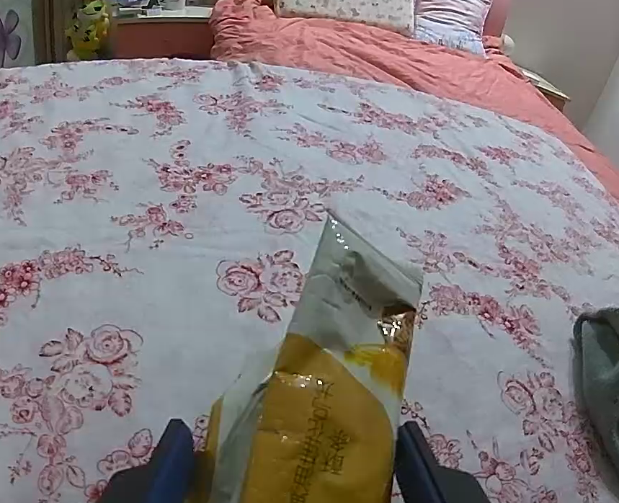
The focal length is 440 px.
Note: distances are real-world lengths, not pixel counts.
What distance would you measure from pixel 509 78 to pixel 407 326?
203.9 cm

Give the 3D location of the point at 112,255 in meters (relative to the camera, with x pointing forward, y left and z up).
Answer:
(0.166, 0.078, 0.001)

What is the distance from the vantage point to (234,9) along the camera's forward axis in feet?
5.158

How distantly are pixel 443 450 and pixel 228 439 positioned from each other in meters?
0.073

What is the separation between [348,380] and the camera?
107mm

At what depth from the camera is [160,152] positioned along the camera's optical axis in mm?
231

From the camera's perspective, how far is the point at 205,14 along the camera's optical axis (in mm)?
1689

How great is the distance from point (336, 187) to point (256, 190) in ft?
0.143

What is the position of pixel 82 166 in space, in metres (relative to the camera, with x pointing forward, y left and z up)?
(0.211, 0.119, 0.050)

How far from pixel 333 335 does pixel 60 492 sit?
0.089 meters

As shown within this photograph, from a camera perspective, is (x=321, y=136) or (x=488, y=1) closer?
(x=321, y=136)

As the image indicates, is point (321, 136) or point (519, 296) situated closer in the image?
point (519, 296)

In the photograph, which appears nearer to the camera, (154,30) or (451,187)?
(451,187)

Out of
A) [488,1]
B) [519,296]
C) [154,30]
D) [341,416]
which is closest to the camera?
[341,416]

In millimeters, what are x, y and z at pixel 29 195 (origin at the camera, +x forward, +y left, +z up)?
(186, 136, 33)

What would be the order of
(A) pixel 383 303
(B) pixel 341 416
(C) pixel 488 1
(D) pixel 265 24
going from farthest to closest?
(C) pixel 488 1 > (D) pixel 265 24 > (A) pixel 383 303 > (B) pixel 341 416

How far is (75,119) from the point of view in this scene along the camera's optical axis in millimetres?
250

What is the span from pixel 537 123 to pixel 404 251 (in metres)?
1.491

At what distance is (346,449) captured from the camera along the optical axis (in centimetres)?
9.4

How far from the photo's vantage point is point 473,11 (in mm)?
1947

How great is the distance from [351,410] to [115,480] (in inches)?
2.25

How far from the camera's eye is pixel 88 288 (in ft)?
0.495

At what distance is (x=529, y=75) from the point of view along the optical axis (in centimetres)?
223.0
